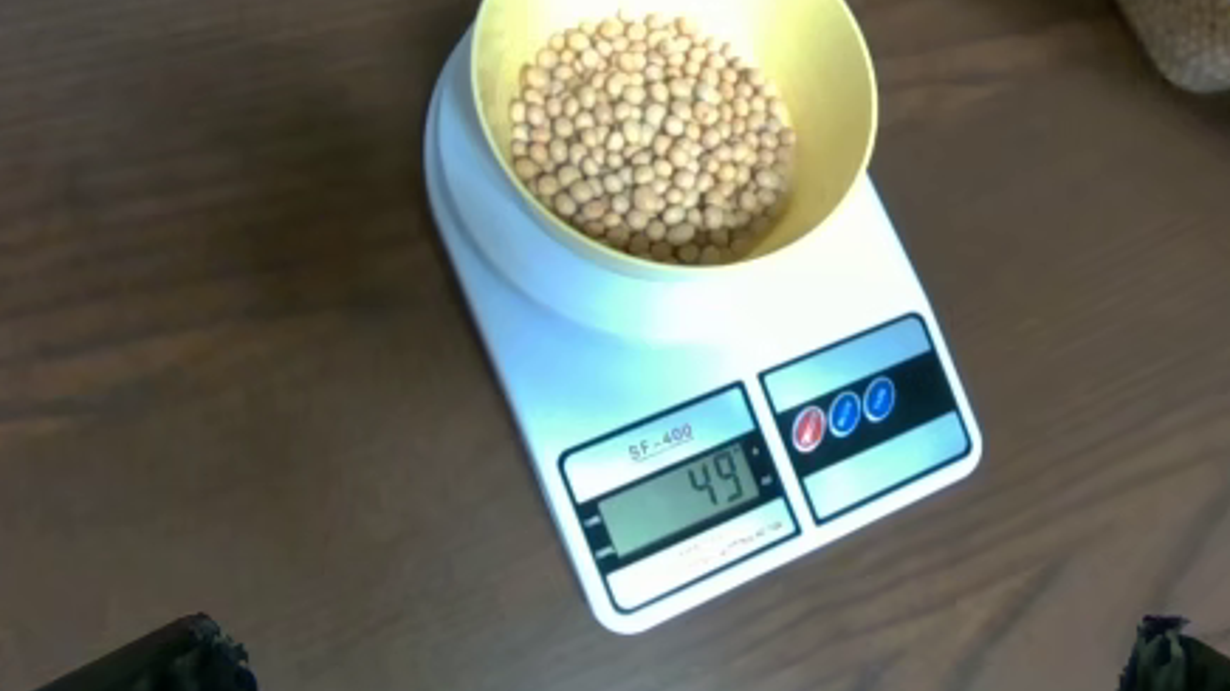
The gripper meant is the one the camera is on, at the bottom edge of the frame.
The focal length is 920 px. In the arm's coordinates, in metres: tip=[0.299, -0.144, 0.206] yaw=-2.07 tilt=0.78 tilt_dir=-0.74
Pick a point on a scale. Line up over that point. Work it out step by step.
Scale: at (559, 376)
Where the gripper would land: (535, 655)
Error right in the picture ≈ 0.001 m
Error up in the picture ≈ 0.086 m
Picture right, in the arm's axes = (cos(yaw), sin(yaw)) = (cos(-2.07), sin(-2.07)) = (-0.479, -0.878)
Picture up, in the arm's axes = (-sin(yaw), cos(yaw)) = (0.878, -0.479)
Move = error right · picture right + error up · picture up = 0.001 · (-0.479, -0.878) + 0.086 · (0.878, -0.479) = (0.075, -0.042) m
Goal = tip + move = (0.299, -0.144) + (0.075, -0.042) = (0.374, -0.186) m
Length of the move = √(0.075² + (-0.042)²) = 0.086 m
Lined up before moving (within 0.02 m)? 0.086 ≥ 0.02, so no
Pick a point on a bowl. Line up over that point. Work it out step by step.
Bowl: at (842, 63)
Where the gripper would land: (535, 655)
Error right in the picture ≈ 0.079 m
Error up in the picture ≈ 0.177 m
Picture right, in the arm's axes = (cos(yaw), sin(yaw)) = (cos(-2.07), sin(-2.07)) = (-0.479, -0.878)
Picture up, in the arm's axes = (-sin(yaw), cos(yaw)) = (0.878, -0.479)
Move = error right · picture right + error up · picture up = 0.079 · (-0.479, -0.878) + 0.177 · (0.878, -0.479) = (0.118, -0.154) m
Goal = tip + move = (0.299, -0.144) + (0.118, -0.154) = (0.417, -0.298) m
Length of the move = √(0.118² + (-0.154)²) = 0.194 m
Lined up before moving (within 0.02 m)? 0.194 ≥ 0.02, so no
